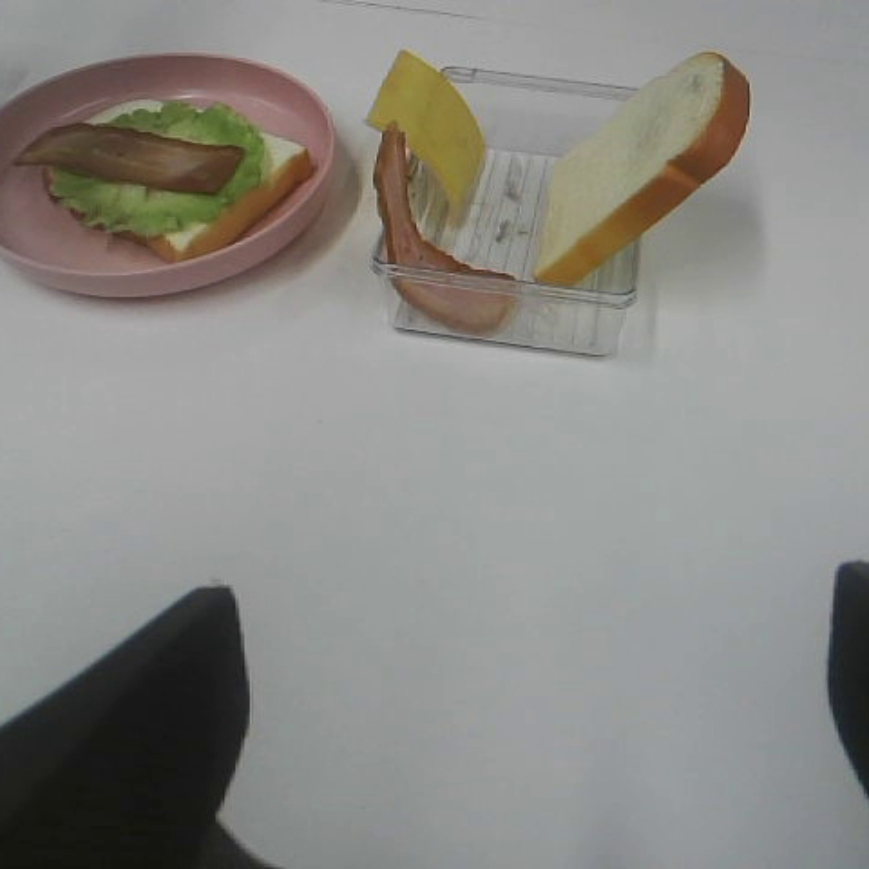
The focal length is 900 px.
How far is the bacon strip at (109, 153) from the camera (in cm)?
53.9
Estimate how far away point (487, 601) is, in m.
0.382
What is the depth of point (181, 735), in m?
0.099
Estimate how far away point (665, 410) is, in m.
0.454
